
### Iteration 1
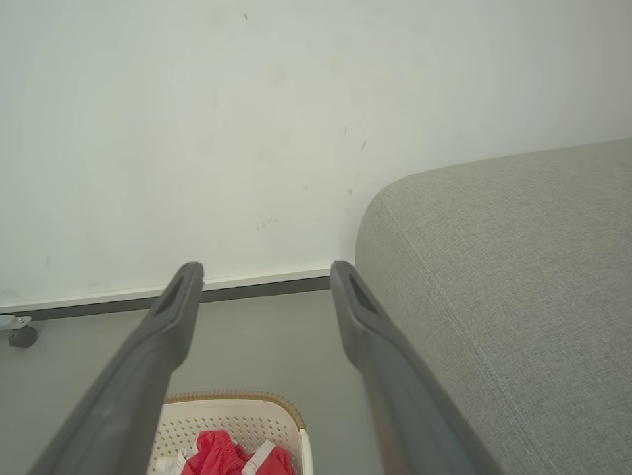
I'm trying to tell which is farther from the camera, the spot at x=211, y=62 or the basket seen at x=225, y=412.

Probably the spot at x=211, y=62.

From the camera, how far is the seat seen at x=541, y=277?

11.4 inches, roughly.

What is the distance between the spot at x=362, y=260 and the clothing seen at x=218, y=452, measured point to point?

approx 13.8 inches

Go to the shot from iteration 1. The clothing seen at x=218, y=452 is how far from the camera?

Somewhere near 15.4 inches.


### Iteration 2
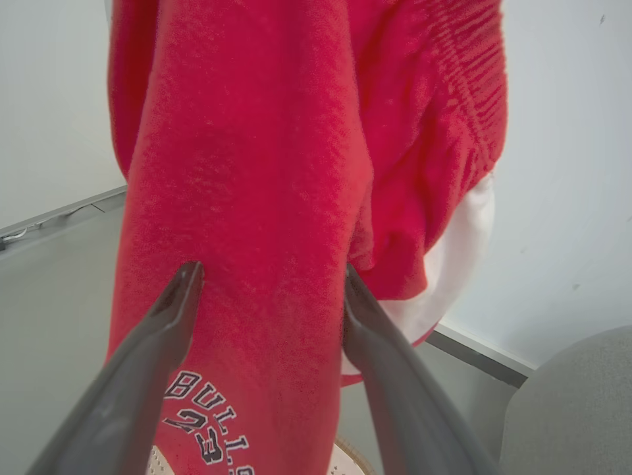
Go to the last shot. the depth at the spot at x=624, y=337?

15.5 inches, roughly.

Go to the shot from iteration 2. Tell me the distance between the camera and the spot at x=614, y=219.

Roughly 19.0 inches.


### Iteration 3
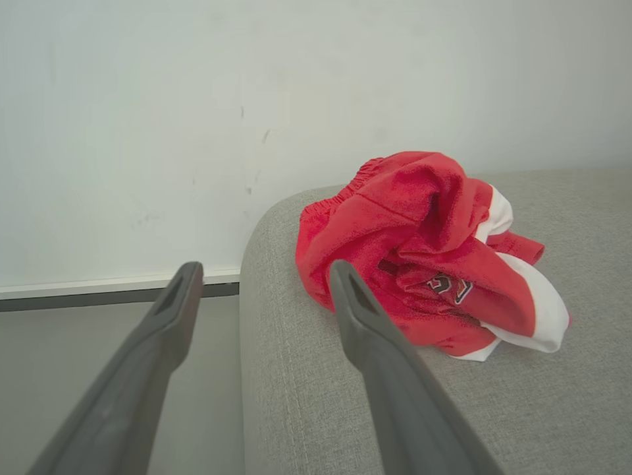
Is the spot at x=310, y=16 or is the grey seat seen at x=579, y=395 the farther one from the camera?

Farther: the spot at x=310, y=16

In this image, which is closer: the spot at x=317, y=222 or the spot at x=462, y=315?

The spot at x=462, y=315 is closer.

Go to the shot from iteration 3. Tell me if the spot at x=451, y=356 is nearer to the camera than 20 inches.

Yes

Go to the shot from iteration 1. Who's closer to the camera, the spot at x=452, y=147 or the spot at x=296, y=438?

The spot at x=296, y=438, it seems.


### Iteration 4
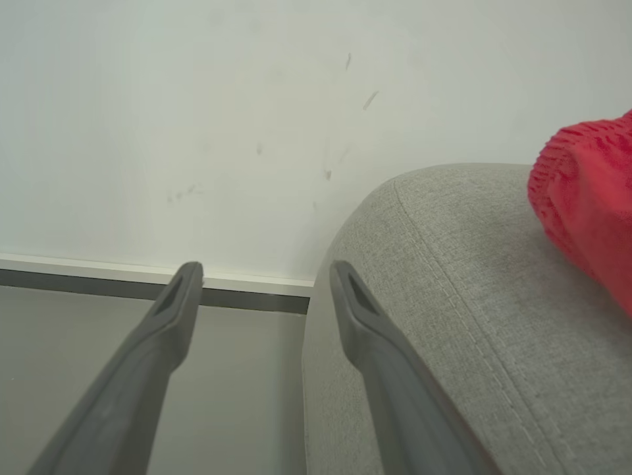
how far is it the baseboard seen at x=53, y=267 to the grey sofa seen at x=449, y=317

Looks like 22.0 inches.

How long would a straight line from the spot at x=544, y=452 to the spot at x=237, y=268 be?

Around 17.0 inches.

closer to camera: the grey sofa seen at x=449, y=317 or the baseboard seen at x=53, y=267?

The grey sofa, it seems.

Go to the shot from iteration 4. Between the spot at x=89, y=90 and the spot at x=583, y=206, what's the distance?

Roughly 17.5 inches.

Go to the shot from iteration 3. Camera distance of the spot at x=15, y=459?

Depth: 15.5 inches.

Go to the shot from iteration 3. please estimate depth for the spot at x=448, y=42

I'd say 17.8 inches.

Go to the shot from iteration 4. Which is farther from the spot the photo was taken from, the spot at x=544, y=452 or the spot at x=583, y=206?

The spot at x=583, y=206 is farther.

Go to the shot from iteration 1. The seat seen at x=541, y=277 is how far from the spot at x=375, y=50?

I'd say 18.1 inches.

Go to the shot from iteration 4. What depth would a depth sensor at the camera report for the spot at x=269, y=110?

About 14.6 inches from the camera.

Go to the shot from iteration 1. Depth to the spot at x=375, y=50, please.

Estimated at 22.6 inches.

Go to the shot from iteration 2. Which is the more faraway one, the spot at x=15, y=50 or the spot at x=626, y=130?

The spot at x=15, y=50, I'd say.

